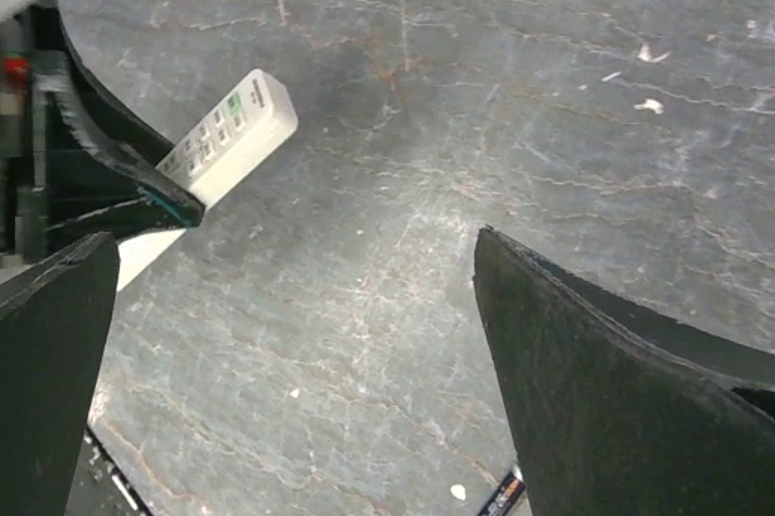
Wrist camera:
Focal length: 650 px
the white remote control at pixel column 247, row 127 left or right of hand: left
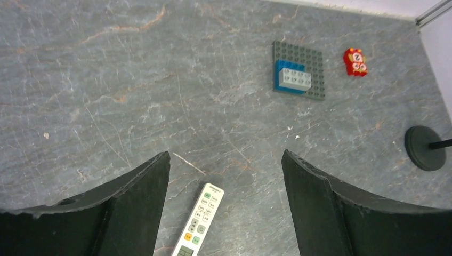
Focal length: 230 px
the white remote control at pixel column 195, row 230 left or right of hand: left
